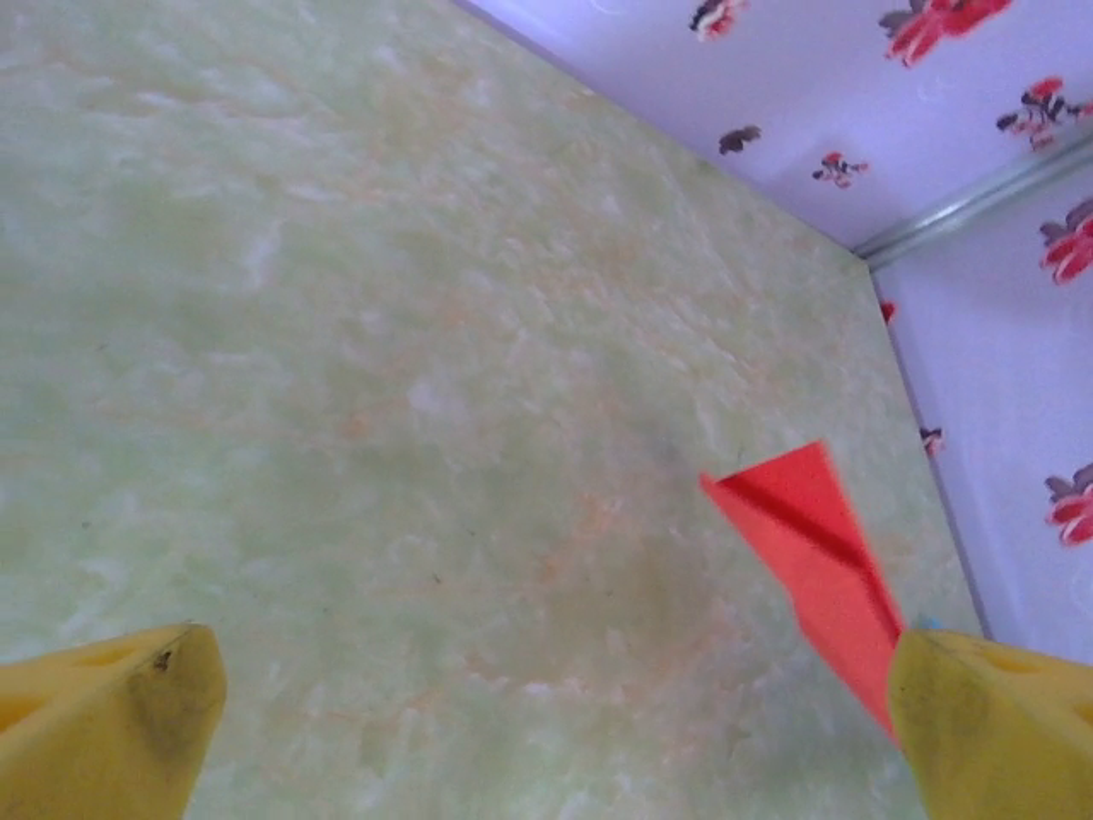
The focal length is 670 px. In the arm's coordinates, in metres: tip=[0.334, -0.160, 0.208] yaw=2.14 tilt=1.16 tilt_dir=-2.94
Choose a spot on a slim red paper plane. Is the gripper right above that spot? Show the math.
Slim red paper plane: pixel (788, 504)
Where the gripper would land: (192, 710)
Gap right in the picture ≈ 0.227 m
Gap up in the picture ≈ 0.106 m
Picture right, in the arm's axes = (cos(yaw), sin(yaw)) = (cos(2.14), sin(2.14)) = (-0.539, 0.842)
Picture up, in the arm's axes = (-sin(yaw), cos(yaw)) = (-0.842, -0.539)
Move = gap right * picture right + gap up * picture up = 0.227 * (-0.539, 0.842) + 0.106 * (-0.842, -0.539) = (-0.212, 0.134) m
Target = tip + move = (0.334, -0.160) + (-0.212, 0.134) = (0.122, -0.026) m
Distance to move = sqrt((-0.212)^2 + 0.134^2) = 0.251 m
Lined up (within 0.02 m)? 0.251 >= 0.02, so no
